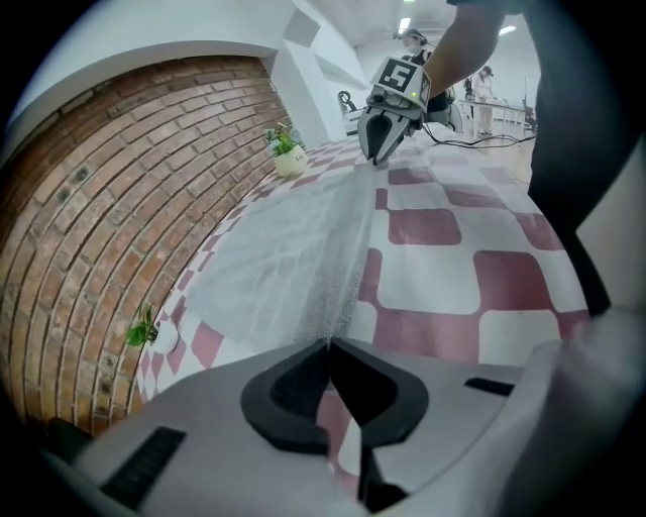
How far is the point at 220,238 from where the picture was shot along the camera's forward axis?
1.280ft

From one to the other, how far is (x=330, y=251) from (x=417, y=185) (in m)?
0.19

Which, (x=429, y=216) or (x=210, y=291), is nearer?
(x=429, y=216)

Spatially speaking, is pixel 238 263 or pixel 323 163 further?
pixel 323 163

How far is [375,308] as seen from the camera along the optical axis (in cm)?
12.9

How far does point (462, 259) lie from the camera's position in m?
0.12

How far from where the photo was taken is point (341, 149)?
1.618 feet

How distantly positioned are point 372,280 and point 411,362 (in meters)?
0.09

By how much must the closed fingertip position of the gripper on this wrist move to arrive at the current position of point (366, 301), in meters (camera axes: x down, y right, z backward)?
(-0.017, 0.029, -0.026)

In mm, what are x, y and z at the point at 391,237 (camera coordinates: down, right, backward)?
(-29, 75, -170)

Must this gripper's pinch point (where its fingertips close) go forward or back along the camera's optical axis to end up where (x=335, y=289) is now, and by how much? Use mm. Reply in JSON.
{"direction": "forward", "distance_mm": 36}

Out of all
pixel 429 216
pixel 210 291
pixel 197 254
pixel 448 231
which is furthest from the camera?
pixel 197 254

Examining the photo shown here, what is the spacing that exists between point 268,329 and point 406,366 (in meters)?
0.13

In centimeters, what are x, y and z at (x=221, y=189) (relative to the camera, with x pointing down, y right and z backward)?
(-28.2, -40.6, -48.8)

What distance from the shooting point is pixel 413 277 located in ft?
0.43

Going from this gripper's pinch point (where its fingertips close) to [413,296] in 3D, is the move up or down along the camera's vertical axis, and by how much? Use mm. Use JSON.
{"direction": "up", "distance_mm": 23}

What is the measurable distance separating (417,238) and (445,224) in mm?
43

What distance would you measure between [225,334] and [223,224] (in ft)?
1.41

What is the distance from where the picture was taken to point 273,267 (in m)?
0.20

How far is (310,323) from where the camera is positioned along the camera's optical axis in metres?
0.14

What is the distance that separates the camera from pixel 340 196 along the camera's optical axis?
25.8 centimetres

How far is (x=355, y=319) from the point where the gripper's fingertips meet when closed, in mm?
30

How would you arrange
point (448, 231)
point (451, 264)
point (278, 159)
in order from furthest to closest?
point (278, 159)
point (448, 231)
point (451, 264)

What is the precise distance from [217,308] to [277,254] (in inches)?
4.85

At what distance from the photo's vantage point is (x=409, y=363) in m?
0.06

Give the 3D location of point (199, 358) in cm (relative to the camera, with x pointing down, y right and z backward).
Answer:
(14.2, -18.7, -16.2)
